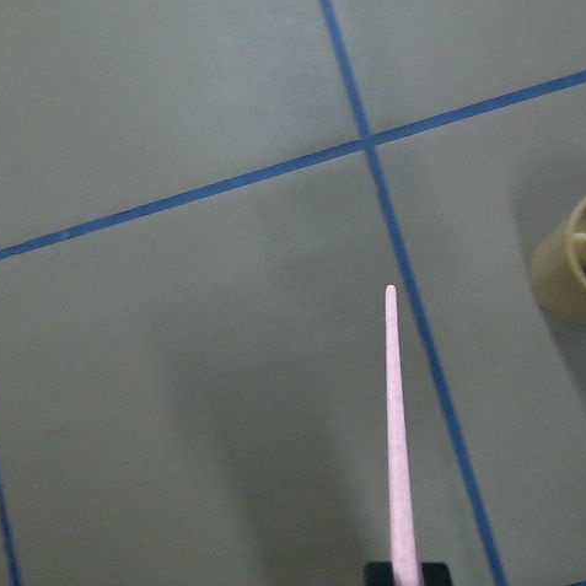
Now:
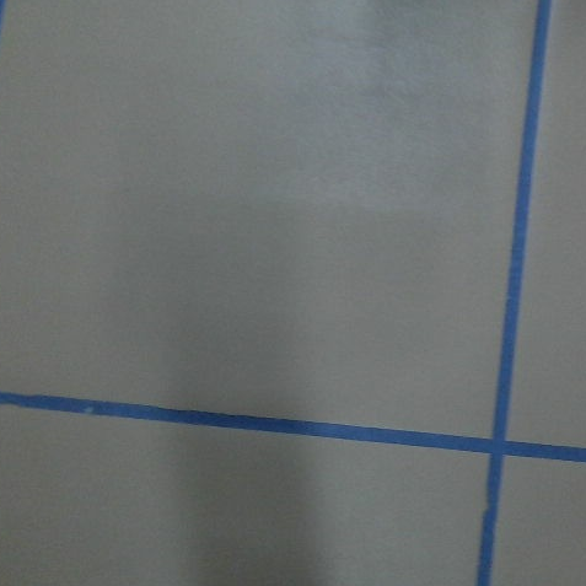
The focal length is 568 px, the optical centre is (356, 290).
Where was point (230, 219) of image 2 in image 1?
[117, 66]
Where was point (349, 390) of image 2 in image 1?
[244, 146]
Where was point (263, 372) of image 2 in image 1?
[178, 160]
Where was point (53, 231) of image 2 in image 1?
[1, 126]
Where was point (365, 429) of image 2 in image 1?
[266, 169]
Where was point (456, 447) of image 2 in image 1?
[337, 155]
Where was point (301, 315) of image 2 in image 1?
[190, 109]
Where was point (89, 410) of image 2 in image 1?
[66, 237]
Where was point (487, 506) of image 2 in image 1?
[377, 187]
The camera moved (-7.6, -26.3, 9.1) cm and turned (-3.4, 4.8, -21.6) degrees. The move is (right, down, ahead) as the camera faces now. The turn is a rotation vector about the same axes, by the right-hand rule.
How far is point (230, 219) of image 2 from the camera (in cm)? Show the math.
In image 1: (117, 66)
Lens distortion: small
Without the rotation = (117, 66) rotated by (3.4, -4.8, 21.6) degrees = (166, -69)
Disparity in y = -69 − 219 = -288 px
Pixels from centre = -69 − 290 = -359 px
Depth = (focal length × move down − pixels from centre × move ahead) ÷ disparity = (568 × (-26.3) − (-359) × 9.1) ÷ (-288) = (-14938.4 − (-3266.9)) ÷ (-288) = -11671.5 ÷ (-288) = 40.5 cm
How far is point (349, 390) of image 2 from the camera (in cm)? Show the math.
In image 1: (244, 146)
Lens distortion: small
Without the rotation = (244, 146) rotated by (3.4, -4.8, 21.6) degrees = (262, 66)
Disparity in y = 66 − 390 = -324 px
Pixels from centre = 66 − 290 = -224 px
Depth = (focal length × move down − pixels from centre × move ahead) ÷ disparity = (568 × (-26.3) − (-224) × 9.1) ÷ (-324) = (-14938.4 − (-2038.4)) ÷ (-324) = -12900 ÷ (-324) = 39.8 cm
